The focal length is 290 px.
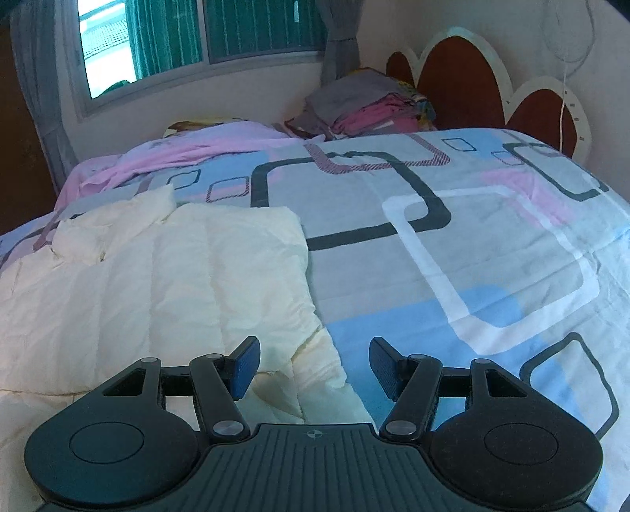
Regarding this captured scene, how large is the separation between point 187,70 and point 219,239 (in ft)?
5.561

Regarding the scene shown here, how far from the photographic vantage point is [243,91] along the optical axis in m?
1.516

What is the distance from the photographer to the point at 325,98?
1.389 metres

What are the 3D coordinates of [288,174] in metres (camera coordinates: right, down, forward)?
(-0.044, -0.154, 0.451)

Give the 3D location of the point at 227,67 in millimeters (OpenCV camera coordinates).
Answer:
(-532, -1221, 1399)

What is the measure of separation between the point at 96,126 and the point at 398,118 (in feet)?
5.796

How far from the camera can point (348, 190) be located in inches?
15.82

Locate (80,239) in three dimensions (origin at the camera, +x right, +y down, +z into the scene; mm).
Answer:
(-327, -44, 311)

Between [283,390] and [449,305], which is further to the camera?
[449,305]

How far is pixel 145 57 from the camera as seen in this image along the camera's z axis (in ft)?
3.933

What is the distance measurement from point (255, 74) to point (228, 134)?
1.131 metres

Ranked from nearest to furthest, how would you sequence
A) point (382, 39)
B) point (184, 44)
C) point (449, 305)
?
point (449, 305), point (184, 44), point (382, 39)

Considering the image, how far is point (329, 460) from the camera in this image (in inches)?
1.87

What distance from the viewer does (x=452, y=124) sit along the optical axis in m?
1.197

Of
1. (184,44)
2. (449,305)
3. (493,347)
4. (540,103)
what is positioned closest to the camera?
(493,347)

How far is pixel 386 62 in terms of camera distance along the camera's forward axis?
5.101 ft

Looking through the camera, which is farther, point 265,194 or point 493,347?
point 265,194

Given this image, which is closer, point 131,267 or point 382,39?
point 131,267

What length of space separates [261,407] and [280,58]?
1909mm

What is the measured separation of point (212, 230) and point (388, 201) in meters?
0.227

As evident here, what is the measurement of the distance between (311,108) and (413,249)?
1456 mm

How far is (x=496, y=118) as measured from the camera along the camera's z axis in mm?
950

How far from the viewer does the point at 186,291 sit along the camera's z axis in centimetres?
24.4
